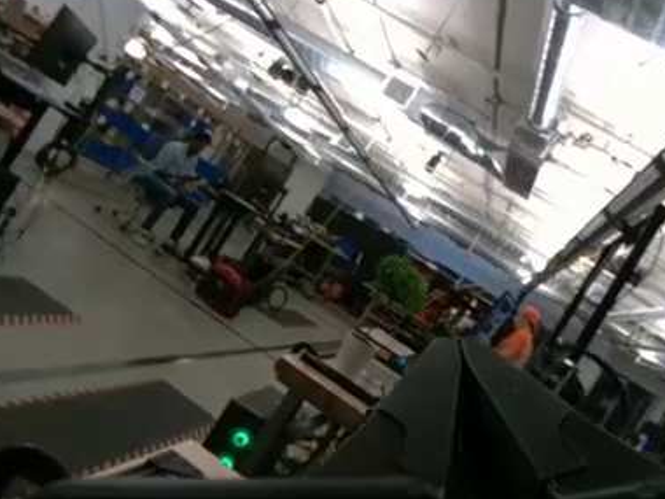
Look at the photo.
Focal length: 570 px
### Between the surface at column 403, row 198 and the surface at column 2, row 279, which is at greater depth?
The surface at column 403, row 198

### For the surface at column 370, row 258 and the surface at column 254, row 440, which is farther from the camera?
The surface at column 370, row 258

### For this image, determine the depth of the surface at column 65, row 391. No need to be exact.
2.9 meters

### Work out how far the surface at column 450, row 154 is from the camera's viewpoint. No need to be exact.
5.7 meters

